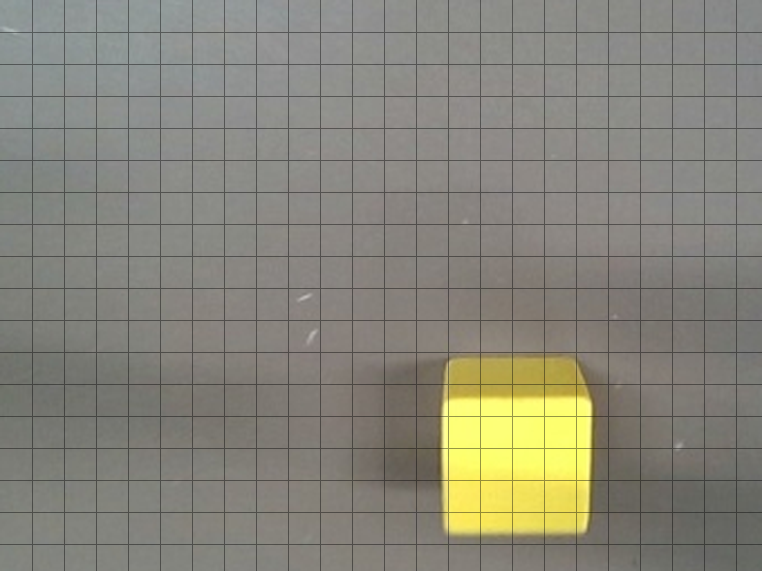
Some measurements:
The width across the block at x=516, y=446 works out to 2.0 inches.
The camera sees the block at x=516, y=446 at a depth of 11.3 inches.
